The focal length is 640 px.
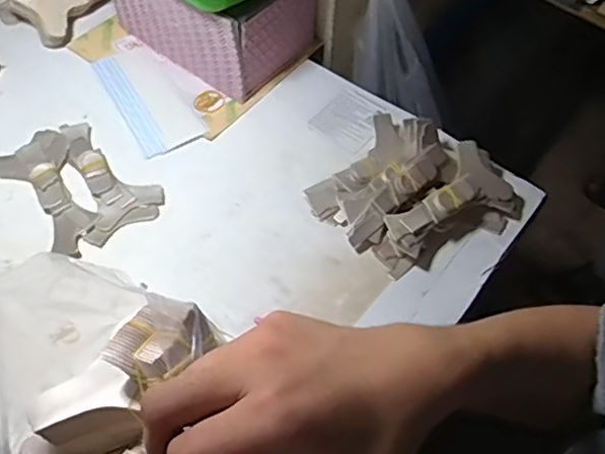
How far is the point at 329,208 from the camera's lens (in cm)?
81.1

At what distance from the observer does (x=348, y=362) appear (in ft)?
0.964

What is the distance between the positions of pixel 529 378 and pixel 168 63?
754 millimetres

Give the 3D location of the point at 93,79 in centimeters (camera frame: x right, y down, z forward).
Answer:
(-30.4, -21.5, 92.9)

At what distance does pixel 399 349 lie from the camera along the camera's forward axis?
0.315 metres

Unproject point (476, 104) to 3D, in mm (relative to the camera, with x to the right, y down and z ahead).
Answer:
(531, -372, 1947)

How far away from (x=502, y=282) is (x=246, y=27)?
1075mm

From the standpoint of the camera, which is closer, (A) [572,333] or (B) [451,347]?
(B) [451,347]

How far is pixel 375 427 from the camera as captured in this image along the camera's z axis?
0.280 metres

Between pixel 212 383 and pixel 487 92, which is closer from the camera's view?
pixel 212 383

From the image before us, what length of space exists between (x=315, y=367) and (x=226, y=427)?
0.047 m

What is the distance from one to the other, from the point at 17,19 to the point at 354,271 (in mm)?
665

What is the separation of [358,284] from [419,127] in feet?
0.726

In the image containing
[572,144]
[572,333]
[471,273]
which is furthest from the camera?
[572,144]

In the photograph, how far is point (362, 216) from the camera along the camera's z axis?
30.59 inches

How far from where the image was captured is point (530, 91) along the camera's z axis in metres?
1.788

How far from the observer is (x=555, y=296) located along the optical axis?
62.71 inches

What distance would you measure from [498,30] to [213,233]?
3.802ft

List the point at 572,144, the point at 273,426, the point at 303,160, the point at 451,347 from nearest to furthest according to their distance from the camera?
the point at 273,426
the point at 451,347
the point at 303,160
the point at 572,144

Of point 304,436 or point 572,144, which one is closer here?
point 304,436

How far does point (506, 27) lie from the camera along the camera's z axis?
63.35 inches

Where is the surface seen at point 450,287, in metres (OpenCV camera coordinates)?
(0.175, 0.072, 0.758)

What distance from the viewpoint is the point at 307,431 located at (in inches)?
10.52
